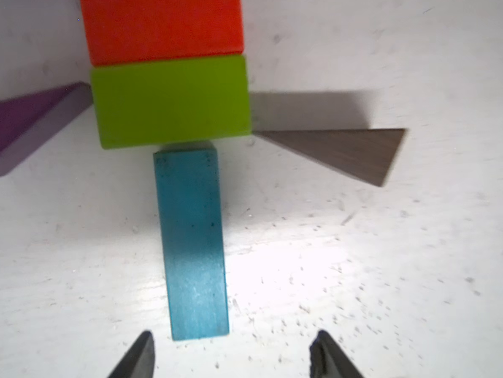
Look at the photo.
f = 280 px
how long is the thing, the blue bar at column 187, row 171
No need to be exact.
9 cm
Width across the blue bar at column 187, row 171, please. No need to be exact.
3 cm
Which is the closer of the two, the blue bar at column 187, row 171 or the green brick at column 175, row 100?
the green brick
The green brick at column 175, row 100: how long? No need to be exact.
6 cm
